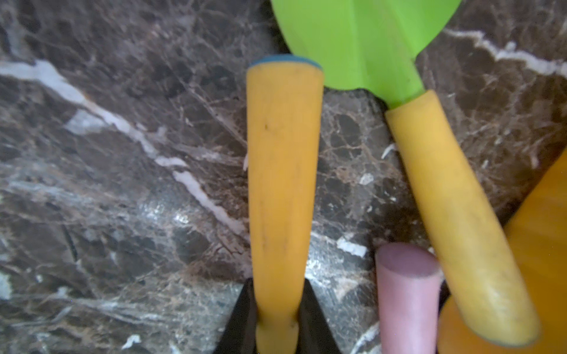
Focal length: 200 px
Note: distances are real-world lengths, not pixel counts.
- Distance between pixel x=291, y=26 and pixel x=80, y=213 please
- Roughly 10.7 centimeters.
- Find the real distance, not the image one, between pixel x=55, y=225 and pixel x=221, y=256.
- Roughly 6.8 centimeters.
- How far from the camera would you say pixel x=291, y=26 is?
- Roughly 6.7 centimeters.
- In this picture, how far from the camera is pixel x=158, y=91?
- Roughly 7.4 centimeters.
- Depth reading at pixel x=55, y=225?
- Roughly 8.2 centimeters.
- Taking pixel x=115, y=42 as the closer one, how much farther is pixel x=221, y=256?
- Roughly 2.7 centimeters.
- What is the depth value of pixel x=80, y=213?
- Roughly 8.2 centimeters.
